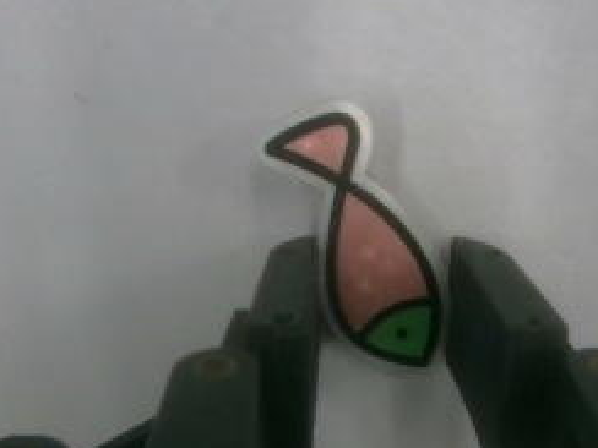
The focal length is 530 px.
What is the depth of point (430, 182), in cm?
10.7
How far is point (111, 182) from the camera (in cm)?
10.8
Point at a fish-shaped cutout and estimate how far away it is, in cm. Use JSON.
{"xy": [378, 285], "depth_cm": 8.7}
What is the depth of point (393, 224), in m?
0.086
